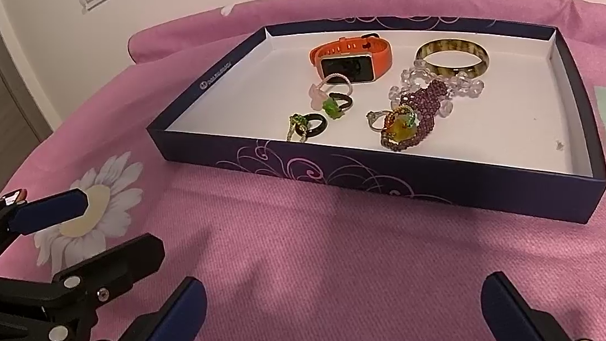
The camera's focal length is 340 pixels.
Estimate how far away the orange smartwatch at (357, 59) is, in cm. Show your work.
Physical size ~ 6.3 cm
Edges: (314, 66), (391, 54)
Apparent size = sqrt((391 - 314)**2 + (66 - 54)**2) = 78 px
Distance from the camera = focal length * physical size / apparent size = 340 * 6.3 / 78 = 27.5 cm
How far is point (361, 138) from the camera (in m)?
0.21
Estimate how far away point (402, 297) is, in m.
0.14
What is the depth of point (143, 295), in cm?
16.1
